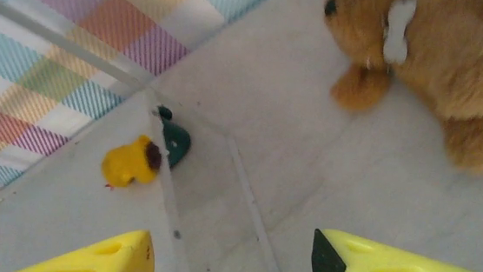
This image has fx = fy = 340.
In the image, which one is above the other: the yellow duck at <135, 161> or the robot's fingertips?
the yellow duck at <135, 161>
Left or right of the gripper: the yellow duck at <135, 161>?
left
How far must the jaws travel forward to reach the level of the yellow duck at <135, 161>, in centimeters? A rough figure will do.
18
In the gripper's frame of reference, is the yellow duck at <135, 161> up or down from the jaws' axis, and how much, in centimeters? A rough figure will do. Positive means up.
-9
